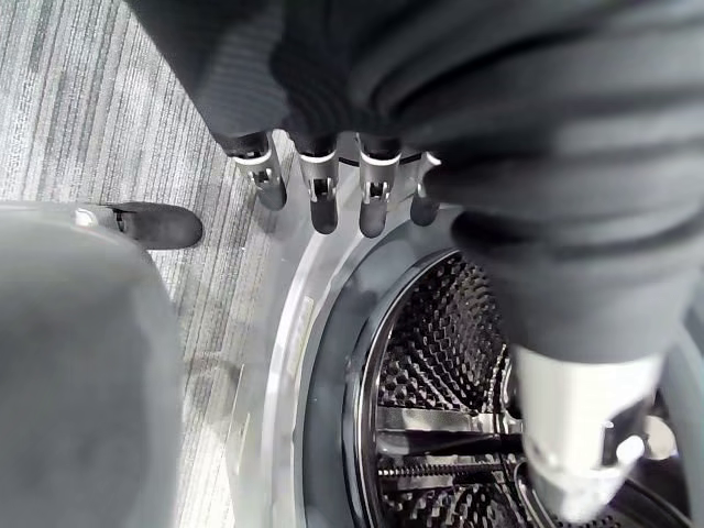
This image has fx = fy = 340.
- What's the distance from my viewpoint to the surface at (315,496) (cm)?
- 33.8cm.
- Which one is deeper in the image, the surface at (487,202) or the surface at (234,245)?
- The surface at (234,245).
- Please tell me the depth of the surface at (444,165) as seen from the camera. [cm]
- 7.1cm.
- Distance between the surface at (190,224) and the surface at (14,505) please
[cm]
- 41.9cm.
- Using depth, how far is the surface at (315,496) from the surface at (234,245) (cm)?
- 38.2cm.
